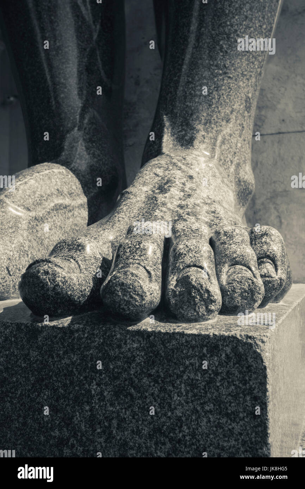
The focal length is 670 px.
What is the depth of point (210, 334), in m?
0.765
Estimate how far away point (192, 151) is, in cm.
115.4
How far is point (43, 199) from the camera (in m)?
1.137
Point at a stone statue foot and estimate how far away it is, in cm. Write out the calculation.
Pixel: (181, 264)
Endpoints: (21, 278), (275, 231)
Span in the image = sqrt((275 - 21)^2 + (278 - 231)^2) = 258 px
Actual span ≈ 34.0 cm
Distance from the camera = focal length * actual span / span in the image = 670 * 34.0 / 258 = 88.3 cm
